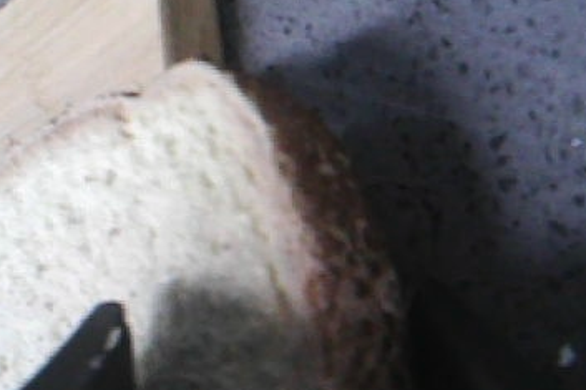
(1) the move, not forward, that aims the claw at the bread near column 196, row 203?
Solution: Left 1.3 cm, up 1.7 cm.
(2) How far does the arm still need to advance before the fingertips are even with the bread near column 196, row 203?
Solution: 1.5 cm.
